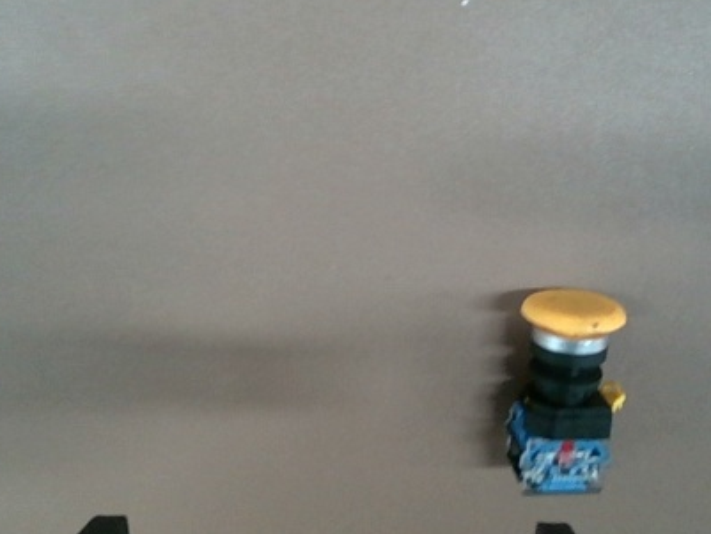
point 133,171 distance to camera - 10 inches.
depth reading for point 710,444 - 12 inches.
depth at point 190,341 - 11 inches.
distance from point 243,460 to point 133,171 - 5 inches.
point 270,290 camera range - 11 inches.
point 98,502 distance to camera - 12 inches.
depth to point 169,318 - 11 inches.
